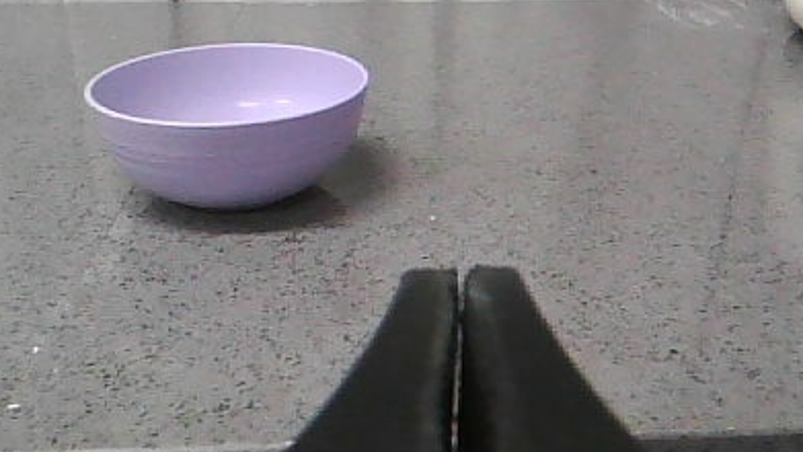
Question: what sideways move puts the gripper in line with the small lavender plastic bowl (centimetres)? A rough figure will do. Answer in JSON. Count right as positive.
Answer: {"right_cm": -9}

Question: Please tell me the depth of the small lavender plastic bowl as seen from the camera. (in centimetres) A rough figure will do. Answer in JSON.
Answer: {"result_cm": 44}

